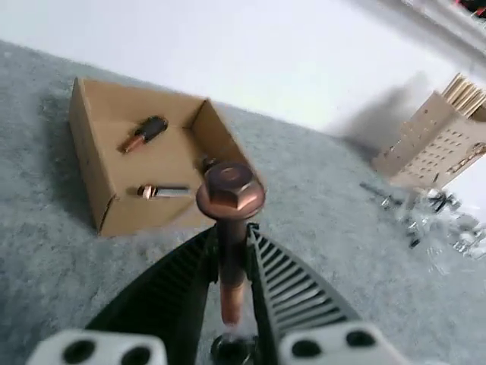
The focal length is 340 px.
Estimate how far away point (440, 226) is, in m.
0.572
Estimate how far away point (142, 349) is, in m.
0.070
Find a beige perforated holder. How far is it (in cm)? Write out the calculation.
Location: (441, 142)
Endpoints: (396, 184), (465, 117)
Size in the image = √((465 - 396)² + (184 - 117)²) = 96 px
Physical size ≈ 15.2 cm
Depth = focal length · physical size / size in the image = 340 · 15.2 / 96 = 53.8 cm
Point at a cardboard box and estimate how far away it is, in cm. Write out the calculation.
Location: (107, 110)
Endpoints: (79, 159), (237, 143)
Size in the image = √((237 - 79)² + (159 - 143)²) = 159 px
Physical size ≈ 15.4 cm
Depth = focal length · physical size / size in the image = 340 · 15.4 / 159 = 32.9 cm
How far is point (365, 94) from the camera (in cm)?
58.9
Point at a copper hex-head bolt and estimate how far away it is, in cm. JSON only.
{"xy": [230, 197], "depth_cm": 9.5}
